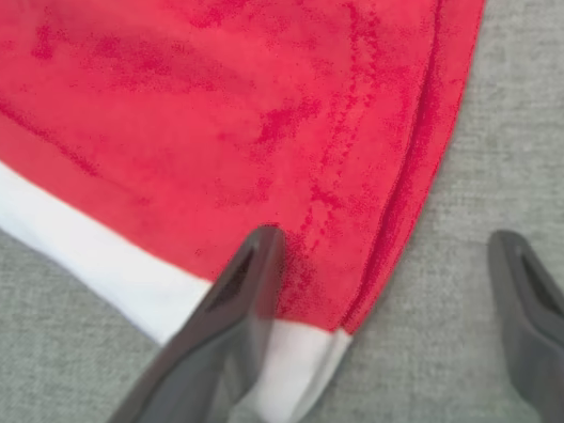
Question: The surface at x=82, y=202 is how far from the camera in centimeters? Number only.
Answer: 12.9

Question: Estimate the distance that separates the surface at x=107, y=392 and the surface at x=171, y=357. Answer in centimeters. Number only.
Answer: 4.4

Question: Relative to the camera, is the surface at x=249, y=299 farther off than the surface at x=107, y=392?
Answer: no

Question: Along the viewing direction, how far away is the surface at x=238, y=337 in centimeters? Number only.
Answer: 8.4

